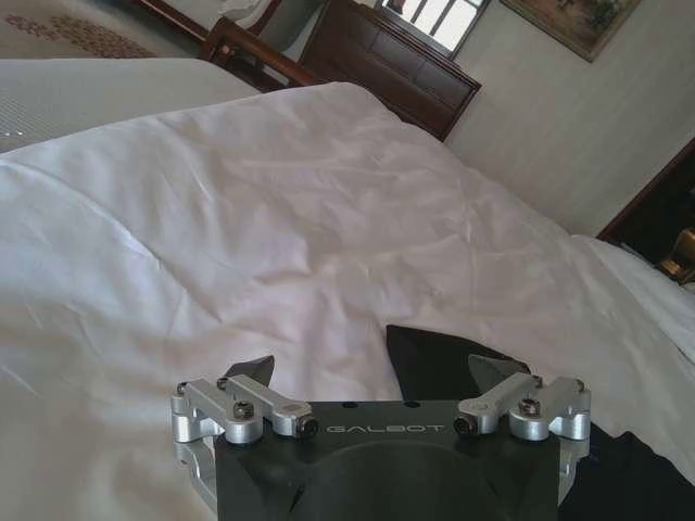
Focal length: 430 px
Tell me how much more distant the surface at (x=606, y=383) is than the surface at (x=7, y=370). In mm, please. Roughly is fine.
by 412 millimeters

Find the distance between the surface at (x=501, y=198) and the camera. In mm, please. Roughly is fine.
I'd estimate 1337 millimeters.

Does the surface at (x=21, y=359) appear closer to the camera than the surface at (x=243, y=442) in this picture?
no

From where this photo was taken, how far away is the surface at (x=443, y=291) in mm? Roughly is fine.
Looks like 559 millimeters.

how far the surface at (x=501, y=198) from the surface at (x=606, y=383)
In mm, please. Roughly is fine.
816 millimeters

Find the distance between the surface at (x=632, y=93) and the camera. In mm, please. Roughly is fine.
3096 millimeters.

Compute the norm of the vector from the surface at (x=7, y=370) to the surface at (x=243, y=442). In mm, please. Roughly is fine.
Estimated: 178 millimeters.

